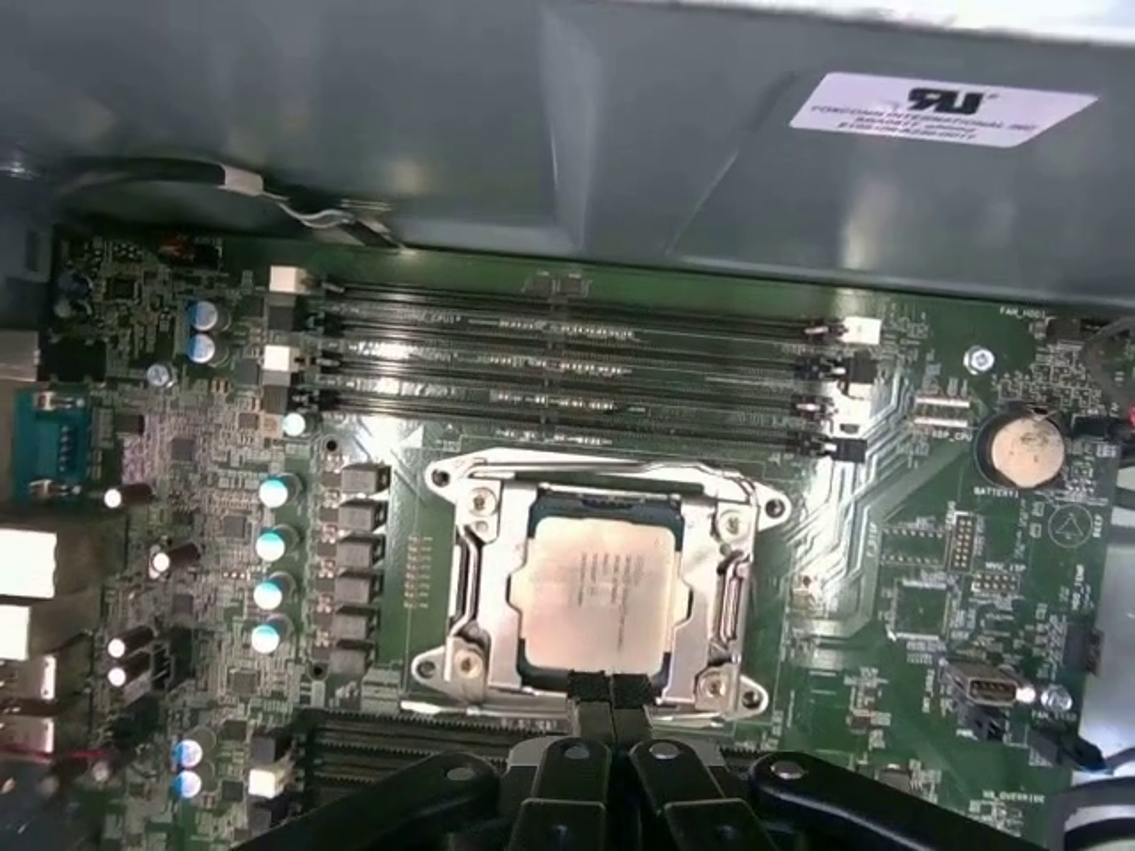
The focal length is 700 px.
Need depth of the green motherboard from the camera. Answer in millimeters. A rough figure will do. 202mm
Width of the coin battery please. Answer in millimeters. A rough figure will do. 24mm
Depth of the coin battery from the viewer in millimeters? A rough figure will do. 193mm
